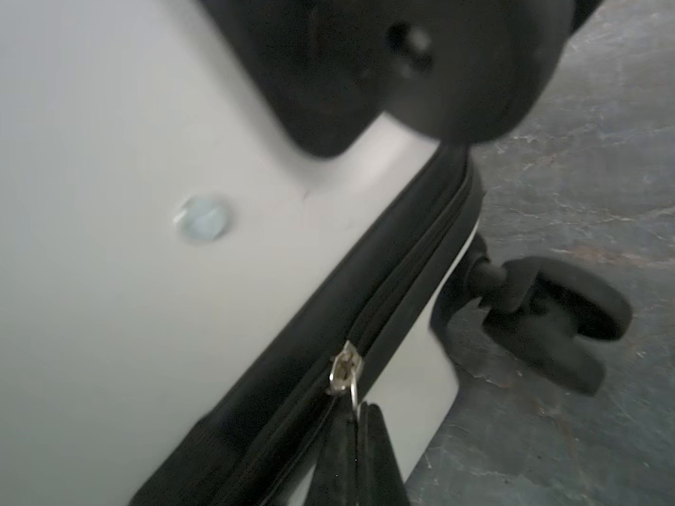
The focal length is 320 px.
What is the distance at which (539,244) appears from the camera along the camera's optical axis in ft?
0.754

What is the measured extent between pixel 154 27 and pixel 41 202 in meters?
0.038

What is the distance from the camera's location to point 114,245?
0.230 ft

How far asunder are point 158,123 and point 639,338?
246 mm

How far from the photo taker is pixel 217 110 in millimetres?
70

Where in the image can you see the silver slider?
(345, 374)

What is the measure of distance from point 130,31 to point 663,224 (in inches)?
11.21

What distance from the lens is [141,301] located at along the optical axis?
0.246ft

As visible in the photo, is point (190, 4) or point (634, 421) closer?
point (190, 4)

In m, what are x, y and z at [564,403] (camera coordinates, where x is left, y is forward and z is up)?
(-0.131, 0.178, -0.081)

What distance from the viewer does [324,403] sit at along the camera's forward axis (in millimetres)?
110

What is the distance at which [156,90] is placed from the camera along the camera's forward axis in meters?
0.065

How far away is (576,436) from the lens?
16.9 centimetres

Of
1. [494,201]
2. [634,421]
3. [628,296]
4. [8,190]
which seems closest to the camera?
[8,190]

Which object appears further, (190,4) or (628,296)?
(628,296)

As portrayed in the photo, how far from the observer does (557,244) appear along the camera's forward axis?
0.731 ft

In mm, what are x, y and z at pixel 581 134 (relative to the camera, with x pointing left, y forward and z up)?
(-209, 256, 94)

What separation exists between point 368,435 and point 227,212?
0.199 feet
